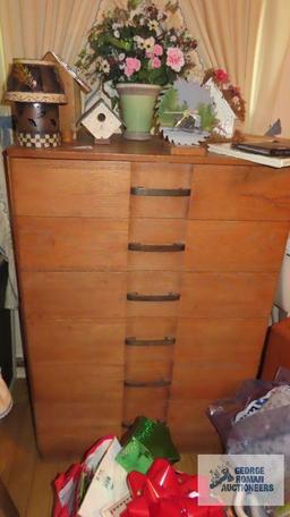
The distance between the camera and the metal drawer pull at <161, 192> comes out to 4.9 ft.
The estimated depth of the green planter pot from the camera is 5.4 ft.
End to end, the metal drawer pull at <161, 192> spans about 0.6 ft.
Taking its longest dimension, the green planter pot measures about 0.6 ft.
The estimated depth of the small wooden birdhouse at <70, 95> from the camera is 5.3 ft.
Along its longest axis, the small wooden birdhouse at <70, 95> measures 0.9 ft.
